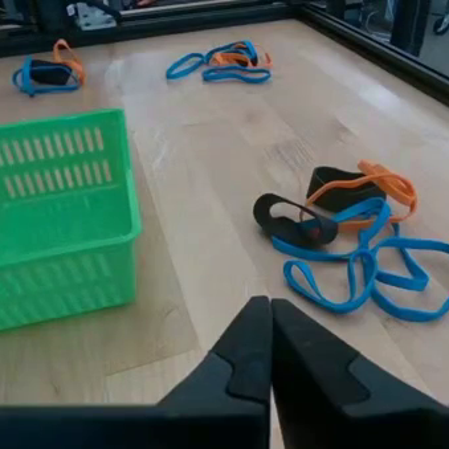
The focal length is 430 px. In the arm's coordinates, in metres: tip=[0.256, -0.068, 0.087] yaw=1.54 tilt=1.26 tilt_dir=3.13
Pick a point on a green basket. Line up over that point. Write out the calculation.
Green basket: at (13, 257)
Going straight down, the gripper lands: below the picture
Offset right in the picture: about -0.113 m
Offset up in the picture: about 0.073 m
Picture right, in the arm's axes = (cos(yaw), sin(yaw)) = (cos(1.54), sin(1.54)) = (0.031, 1.000)
Picture up, in the arm's axes = (-sin(yaw), cos(yaw)) = (-1.000, 0.031)
Move = offset right * picture right + offset up * picture up = -0.113 * (0.031, 1.000) + 0.073 * (-1.000, 0.031) = (-0.077, -0.111) m
Goal = tip + move = (0.256, -0.068) + (-0.077, -0.111) = (0.179, -0.179) m
Distance to move = sqrt((-0.077)^2 + (-0.111)^2) = 0.135 m
Lined up to begin with (within 0.02 m)? 0.135 >= 0.02, so no
